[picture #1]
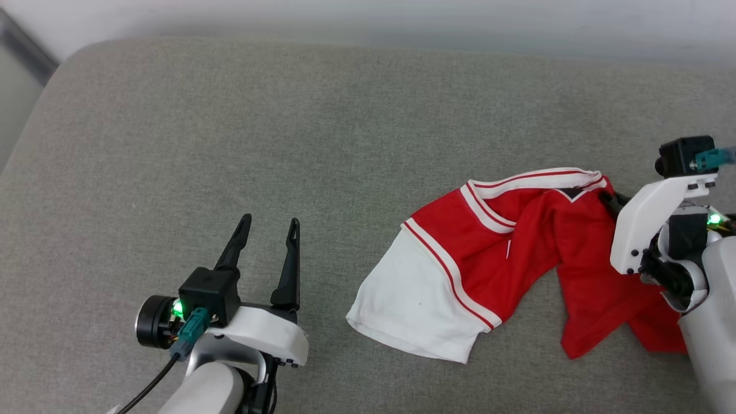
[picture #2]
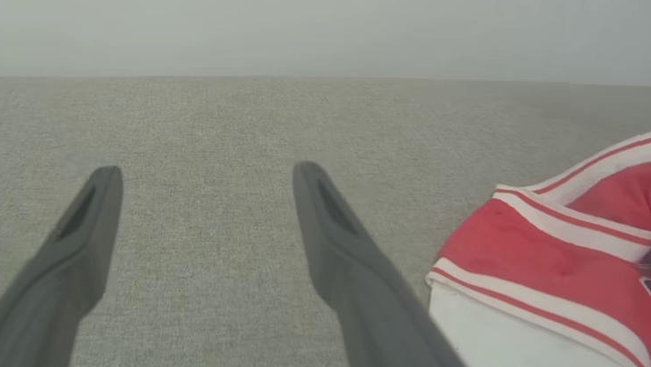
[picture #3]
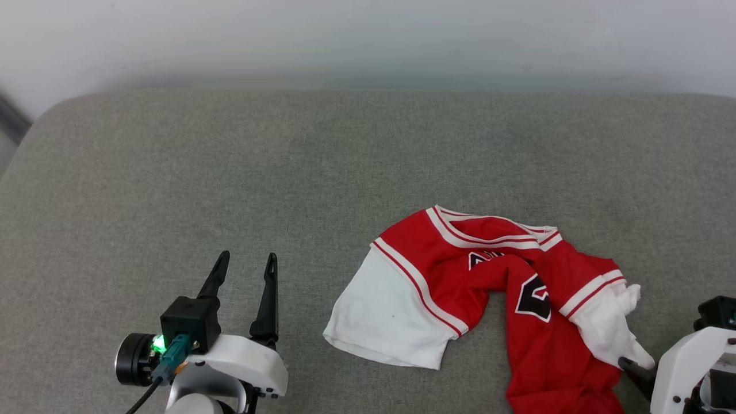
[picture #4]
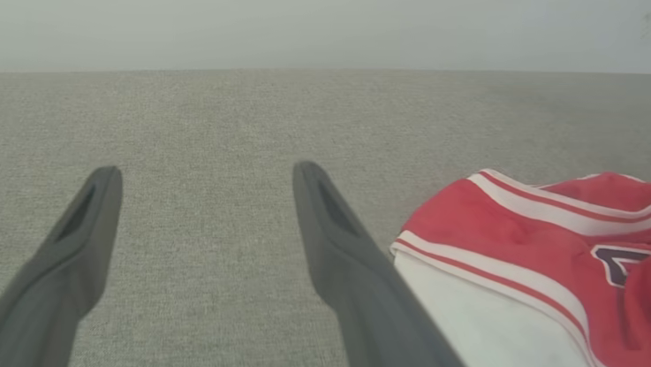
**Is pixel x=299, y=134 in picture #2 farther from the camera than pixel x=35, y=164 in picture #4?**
yes

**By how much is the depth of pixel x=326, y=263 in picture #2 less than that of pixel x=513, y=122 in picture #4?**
32.9cm

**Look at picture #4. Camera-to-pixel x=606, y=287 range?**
about 27.1cm

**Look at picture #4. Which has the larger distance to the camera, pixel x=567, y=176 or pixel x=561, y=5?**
pixel x=561, y=5

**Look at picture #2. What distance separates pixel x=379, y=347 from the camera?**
about 7.0cm

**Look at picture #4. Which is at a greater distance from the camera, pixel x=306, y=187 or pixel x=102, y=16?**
pixel x=102, y=16

